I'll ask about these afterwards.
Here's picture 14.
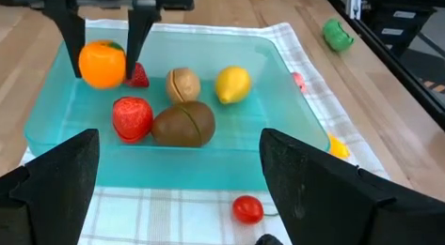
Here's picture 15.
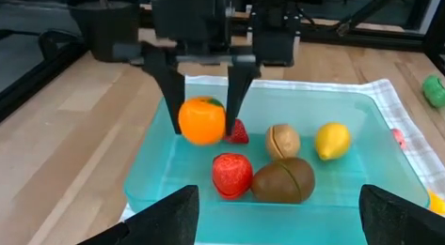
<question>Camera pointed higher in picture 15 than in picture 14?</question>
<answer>yes</answer>
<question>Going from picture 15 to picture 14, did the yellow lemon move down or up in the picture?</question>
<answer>up</answer>
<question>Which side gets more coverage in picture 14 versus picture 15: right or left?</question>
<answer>right</answer>
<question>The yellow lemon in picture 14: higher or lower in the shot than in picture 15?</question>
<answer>higher</answer>
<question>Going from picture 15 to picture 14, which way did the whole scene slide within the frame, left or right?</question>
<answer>left</answer>
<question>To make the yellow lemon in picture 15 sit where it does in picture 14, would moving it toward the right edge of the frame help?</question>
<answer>no</answer>
